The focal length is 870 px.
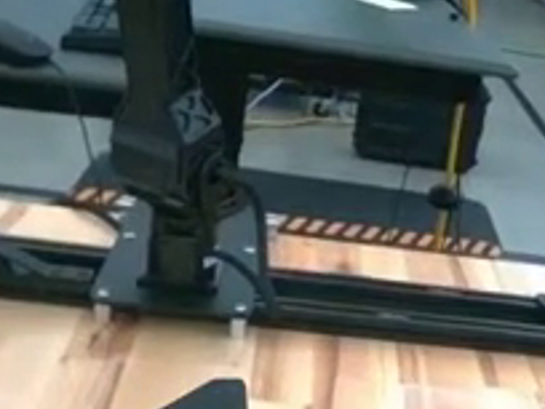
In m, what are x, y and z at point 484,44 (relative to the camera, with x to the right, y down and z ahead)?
(0.299, -0.224, 1.198)

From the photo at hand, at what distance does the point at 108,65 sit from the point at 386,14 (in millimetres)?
420

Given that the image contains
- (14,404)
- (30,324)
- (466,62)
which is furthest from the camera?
(466,62)

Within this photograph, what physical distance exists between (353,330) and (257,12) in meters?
0.589

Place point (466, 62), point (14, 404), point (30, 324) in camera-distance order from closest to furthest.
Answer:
point (14, 404) → point (30, 324) → point (466, 62)

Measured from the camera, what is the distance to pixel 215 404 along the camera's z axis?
96mm

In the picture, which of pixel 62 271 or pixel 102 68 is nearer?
pixel 62 271

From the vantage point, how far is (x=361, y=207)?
9.937 feet

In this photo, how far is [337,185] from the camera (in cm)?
319.1

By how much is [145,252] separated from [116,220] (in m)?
0.112

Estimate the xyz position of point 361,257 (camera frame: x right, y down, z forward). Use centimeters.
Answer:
(9.0, 5.3, 84.9)

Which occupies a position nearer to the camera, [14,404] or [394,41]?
[14,404]

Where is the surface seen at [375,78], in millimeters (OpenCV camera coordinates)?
(134, -159, 1106)

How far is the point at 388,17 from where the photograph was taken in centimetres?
127.6

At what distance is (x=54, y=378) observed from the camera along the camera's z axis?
63.3 cm

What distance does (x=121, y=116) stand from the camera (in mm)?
659

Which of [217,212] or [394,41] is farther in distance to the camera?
[394,41]

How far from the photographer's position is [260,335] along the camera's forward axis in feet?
2.328

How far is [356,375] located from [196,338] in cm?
13.1

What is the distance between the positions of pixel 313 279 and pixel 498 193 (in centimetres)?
275.6

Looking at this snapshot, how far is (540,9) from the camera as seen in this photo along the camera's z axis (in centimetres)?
574.3

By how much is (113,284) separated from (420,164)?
281.8 cm

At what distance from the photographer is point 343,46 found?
109.0cm
